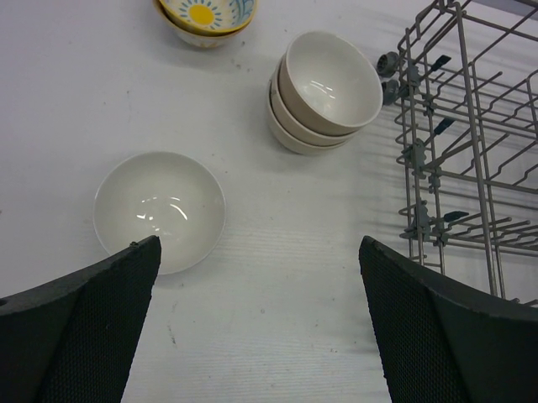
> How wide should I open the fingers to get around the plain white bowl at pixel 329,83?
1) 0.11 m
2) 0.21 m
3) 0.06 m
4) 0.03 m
1) 0.11 m
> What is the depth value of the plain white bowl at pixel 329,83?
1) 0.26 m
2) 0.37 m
2) 0.37 m
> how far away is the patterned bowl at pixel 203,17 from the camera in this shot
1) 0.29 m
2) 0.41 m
2) 0.41 m
